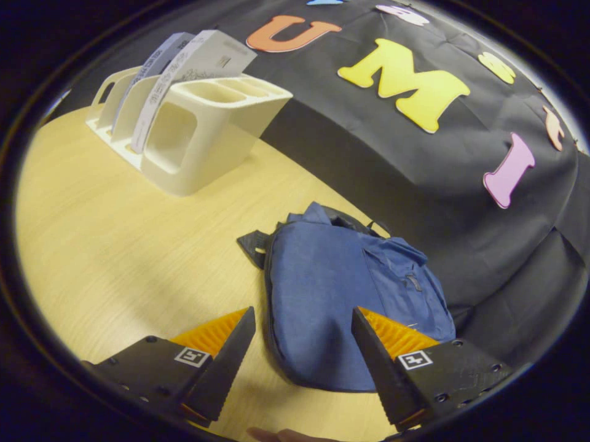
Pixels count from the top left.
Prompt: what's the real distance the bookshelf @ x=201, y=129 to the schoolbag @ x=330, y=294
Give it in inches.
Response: 10.5 inches

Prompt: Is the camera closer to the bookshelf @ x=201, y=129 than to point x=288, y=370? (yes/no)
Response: No

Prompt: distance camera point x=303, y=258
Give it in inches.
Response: 9.2 inches

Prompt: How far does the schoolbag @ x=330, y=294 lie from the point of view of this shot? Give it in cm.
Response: 20.9 centimeters

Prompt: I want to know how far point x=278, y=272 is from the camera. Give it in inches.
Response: 8.1 inches

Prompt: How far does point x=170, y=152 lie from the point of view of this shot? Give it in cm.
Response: 23.7 centimeters

